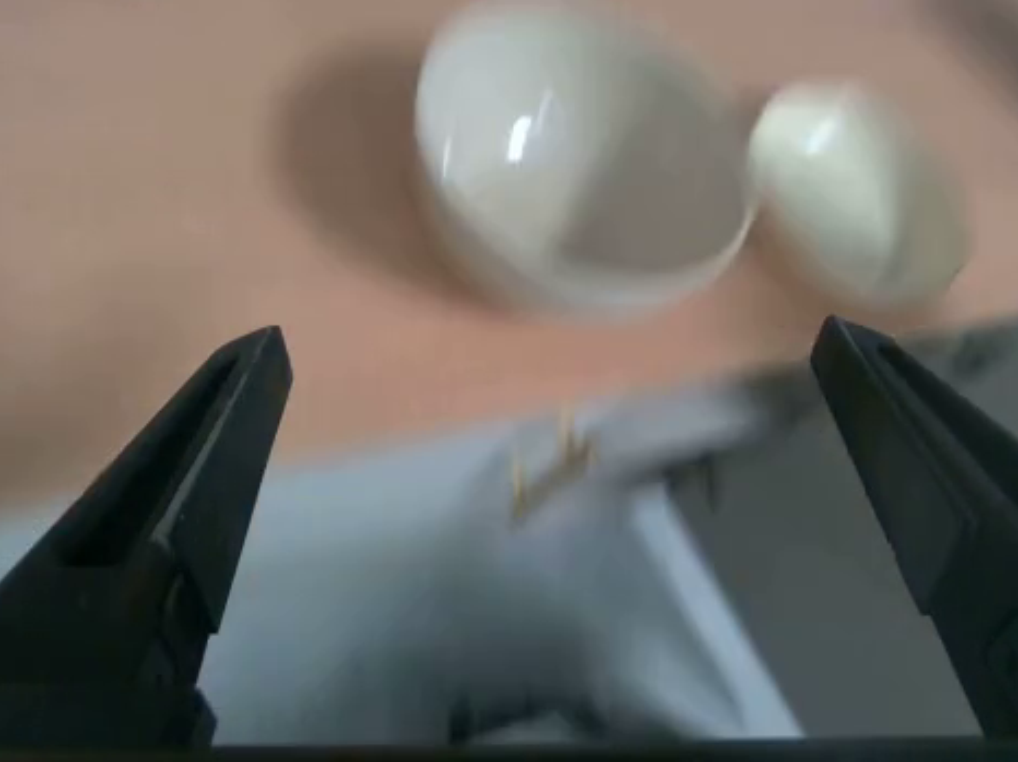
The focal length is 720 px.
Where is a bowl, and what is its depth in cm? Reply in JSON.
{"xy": [857, 186], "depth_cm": 42.2}
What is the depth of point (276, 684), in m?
0.897
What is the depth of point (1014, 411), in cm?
61.7
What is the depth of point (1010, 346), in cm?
60.4
